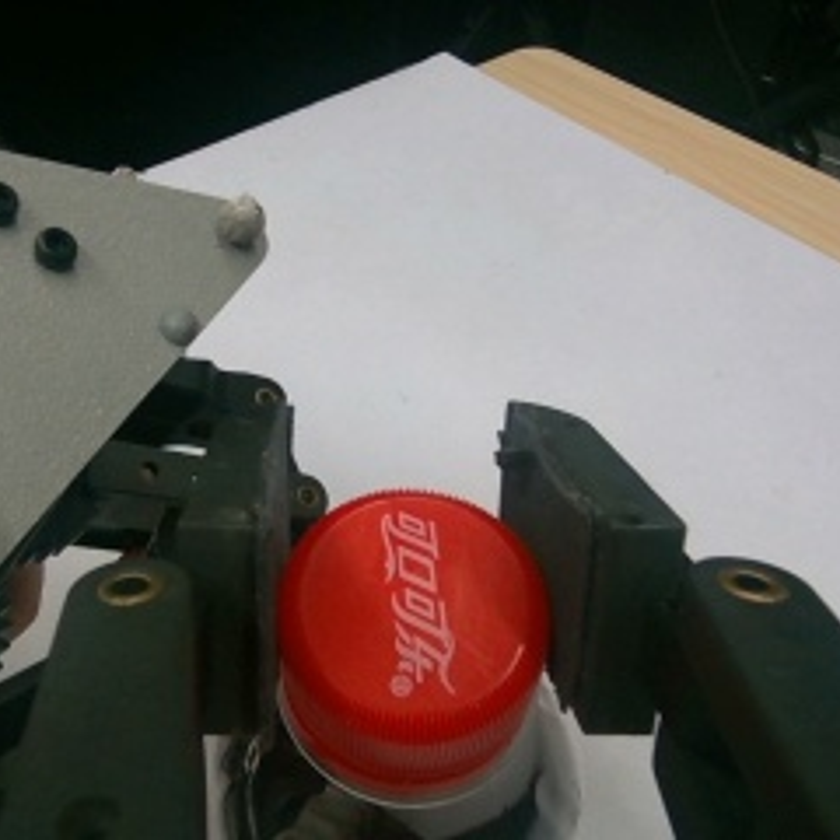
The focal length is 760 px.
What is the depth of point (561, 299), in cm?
37.3
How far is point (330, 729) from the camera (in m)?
0.088
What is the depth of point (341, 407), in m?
0.338
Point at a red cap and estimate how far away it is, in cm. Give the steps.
Location: (411, 621)
Edges: (281, 645), (544, 645)
Size in pixels = 544 − 281 = 263 px
True size ≈ 3.1 cm
Distance = focal length × true size ÷ size in pixels = 760 × 3.1 ÷ 263 = 9.0 cm
